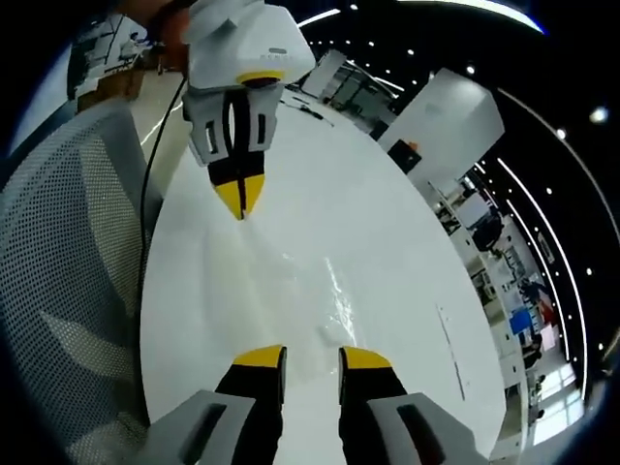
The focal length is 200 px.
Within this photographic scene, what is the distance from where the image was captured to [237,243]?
0.25 m

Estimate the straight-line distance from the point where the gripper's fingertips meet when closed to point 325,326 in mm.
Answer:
124

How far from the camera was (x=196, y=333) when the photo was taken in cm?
16.4

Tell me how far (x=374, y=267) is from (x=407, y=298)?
94mm

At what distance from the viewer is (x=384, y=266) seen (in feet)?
1.21

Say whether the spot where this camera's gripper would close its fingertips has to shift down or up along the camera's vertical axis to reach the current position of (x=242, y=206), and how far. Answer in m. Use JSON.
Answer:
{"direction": "up", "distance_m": 0.096}

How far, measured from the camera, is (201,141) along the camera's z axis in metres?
0.13

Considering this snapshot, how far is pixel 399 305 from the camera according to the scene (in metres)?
0.33

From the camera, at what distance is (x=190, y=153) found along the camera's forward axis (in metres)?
0.29

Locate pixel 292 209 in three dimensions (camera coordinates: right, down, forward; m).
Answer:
(-0.030, -0.060, 0.334)

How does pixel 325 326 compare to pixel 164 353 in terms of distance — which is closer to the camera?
pixel 164 353

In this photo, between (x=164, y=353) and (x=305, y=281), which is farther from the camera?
(x=305, y=281)

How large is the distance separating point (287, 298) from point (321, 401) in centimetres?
13.2

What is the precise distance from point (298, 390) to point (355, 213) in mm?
352

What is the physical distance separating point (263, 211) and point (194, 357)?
221 millimetres

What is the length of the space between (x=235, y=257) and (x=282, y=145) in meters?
0.33

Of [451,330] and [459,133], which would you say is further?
[459,133]

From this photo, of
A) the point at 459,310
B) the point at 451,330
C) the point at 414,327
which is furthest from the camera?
the point at 459,310

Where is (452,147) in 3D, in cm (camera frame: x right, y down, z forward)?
(154.0, -106.2, 160.5)

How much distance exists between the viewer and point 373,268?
0.35m

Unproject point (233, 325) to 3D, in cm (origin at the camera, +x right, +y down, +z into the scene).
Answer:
(-7.9, 8.3, 19.0)

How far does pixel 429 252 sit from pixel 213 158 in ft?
1.88

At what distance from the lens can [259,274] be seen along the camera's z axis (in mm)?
239

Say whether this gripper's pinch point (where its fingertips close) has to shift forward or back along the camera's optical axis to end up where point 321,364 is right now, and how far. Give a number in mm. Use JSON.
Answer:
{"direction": "forward", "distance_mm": 82}

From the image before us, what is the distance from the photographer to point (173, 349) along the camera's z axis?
143 millimetres

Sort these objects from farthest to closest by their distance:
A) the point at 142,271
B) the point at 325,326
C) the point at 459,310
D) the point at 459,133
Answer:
1. the point at 459,133
2. the point at 459,310
3. the point at 325,326
4. the point at 142,271

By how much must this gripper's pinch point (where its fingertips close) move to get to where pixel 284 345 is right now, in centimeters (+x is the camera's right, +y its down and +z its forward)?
(-4.0, 5.4, 7.7)
